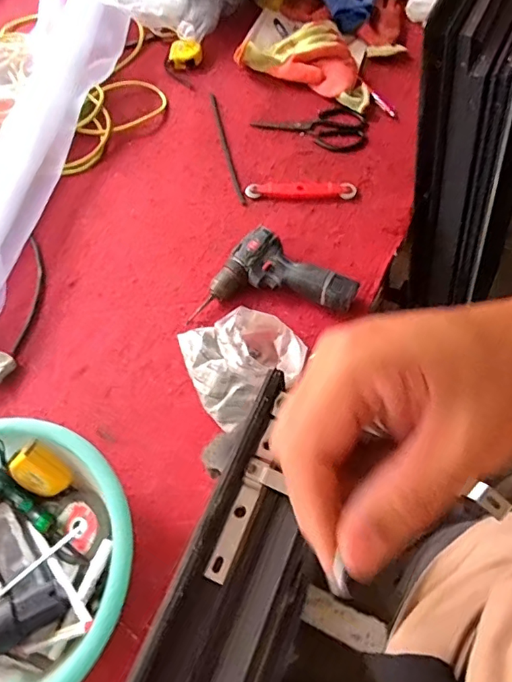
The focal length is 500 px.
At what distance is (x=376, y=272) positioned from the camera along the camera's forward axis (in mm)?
835

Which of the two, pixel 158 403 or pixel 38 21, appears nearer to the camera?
pixel 158 403

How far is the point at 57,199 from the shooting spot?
931 mm

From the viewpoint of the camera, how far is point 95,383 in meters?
0.75

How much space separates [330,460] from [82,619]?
0.50 metres

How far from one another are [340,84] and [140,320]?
0.65m

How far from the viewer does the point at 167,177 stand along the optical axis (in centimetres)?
95.9

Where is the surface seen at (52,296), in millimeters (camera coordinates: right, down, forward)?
(-333, -73, 821)

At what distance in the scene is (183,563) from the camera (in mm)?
300

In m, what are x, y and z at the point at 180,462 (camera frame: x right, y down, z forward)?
(-0.104, 0.168, 0.691)

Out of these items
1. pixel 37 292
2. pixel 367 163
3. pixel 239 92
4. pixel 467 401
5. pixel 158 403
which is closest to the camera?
pixel 467 401

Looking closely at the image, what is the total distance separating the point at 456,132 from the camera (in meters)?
0.77

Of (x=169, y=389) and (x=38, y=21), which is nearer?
(x=169, y=389)

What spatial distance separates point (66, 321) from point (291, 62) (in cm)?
71.9

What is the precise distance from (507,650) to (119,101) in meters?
1.09

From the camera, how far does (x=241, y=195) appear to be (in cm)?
92.0

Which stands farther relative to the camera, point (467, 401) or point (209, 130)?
point (209, 130)

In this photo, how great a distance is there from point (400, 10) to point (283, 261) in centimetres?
82.5

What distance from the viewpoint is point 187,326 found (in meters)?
0.79

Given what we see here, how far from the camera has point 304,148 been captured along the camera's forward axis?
3.184 ft

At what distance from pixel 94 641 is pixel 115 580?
0.06m

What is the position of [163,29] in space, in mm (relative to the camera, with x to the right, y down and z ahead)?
(-214, -724, 1165)

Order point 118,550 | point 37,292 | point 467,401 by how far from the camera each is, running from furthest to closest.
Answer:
1. point 37,292
2. point 118,550
3. point 467,401
